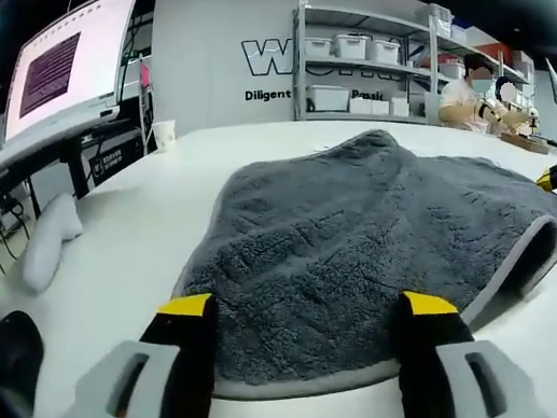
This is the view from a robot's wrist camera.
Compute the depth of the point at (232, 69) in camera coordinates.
Around 2.23m.
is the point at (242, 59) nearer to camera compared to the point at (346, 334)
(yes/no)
No
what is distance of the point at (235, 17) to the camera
It's 1.91m away.
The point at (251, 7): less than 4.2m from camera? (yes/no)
Yes
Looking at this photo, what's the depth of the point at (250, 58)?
About 2.20m from the camera.
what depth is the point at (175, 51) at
Close to 1.95m.
